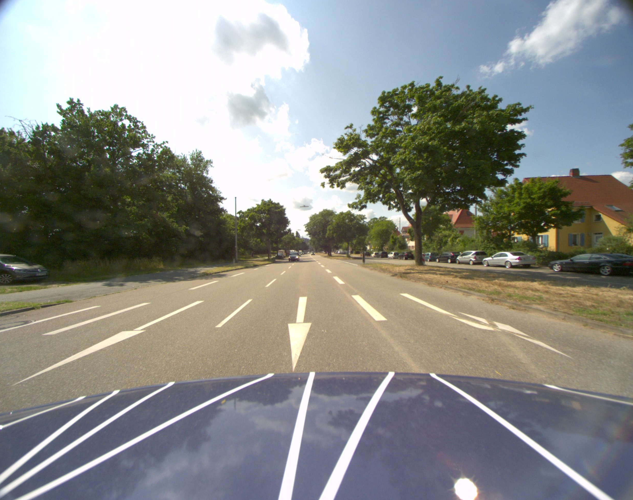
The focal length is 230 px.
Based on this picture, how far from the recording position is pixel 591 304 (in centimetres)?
583

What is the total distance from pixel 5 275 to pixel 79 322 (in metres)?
11.2

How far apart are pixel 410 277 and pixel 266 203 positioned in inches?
1431

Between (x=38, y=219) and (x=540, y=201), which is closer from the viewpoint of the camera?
(x=38, y=219)

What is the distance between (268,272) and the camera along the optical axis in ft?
67.1

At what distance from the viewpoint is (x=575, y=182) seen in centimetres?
3081

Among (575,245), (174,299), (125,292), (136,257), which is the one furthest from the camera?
(575,245)

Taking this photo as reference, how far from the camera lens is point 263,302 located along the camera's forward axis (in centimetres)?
790

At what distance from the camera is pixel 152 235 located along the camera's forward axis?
28997mm

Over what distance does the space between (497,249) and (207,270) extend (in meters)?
30.5

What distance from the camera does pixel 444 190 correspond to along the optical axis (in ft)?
44.6

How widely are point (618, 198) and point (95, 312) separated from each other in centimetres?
4833

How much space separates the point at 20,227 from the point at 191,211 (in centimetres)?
2030

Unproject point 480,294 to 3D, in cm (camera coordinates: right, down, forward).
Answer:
(512, 139, 741)

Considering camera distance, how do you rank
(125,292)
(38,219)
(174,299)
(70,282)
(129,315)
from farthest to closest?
(38,219) > (70,282) > (125,292) > (174,299) > (129,315)

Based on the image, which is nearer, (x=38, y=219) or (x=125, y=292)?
(x=125, y=292)

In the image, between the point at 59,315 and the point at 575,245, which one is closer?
the point at 59,315

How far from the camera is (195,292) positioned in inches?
415

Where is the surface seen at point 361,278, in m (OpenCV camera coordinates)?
(2.47, 1.59, 13.10)

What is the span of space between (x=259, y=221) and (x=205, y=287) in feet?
96.4

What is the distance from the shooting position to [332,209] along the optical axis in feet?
203

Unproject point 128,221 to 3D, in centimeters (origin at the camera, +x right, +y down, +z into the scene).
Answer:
(-1609, -241, 1975)

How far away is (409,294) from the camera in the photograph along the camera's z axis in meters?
8.34
